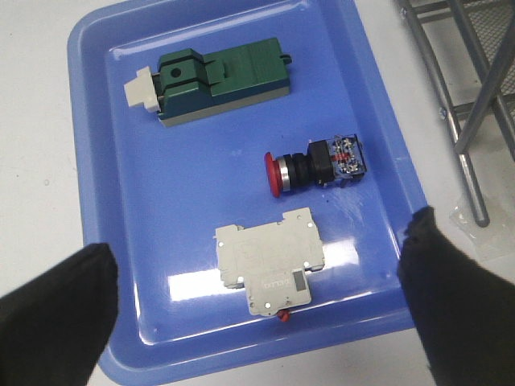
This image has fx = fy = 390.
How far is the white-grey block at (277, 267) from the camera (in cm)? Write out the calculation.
True size ≈ 7.5 cm
Opposite edges: (221, 281), (323, 257)
Size in pixels = sqrt((323 - 221)^2 + (281 - 257)^2) = 105 px
Distance from the camera = focal length * true size / size in pixels = 390 * 7.5 / 105 = 27.9 cm
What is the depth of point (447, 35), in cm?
36.1
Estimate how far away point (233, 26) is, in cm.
38.3
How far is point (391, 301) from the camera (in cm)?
28.7
